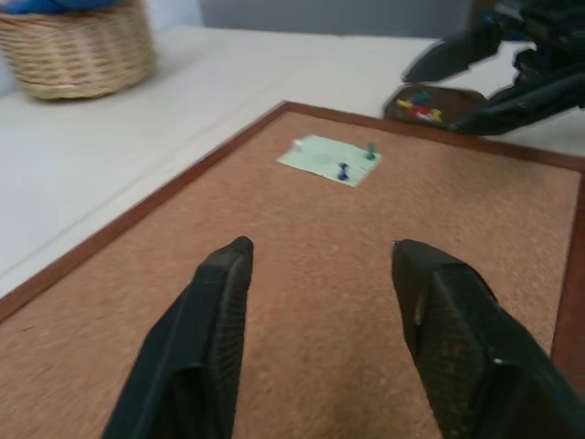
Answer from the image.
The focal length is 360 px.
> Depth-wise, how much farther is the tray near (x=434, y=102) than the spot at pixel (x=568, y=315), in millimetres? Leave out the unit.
189
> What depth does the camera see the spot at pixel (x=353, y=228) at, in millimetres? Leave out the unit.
242
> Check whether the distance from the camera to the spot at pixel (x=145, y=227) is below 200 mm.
Nope.
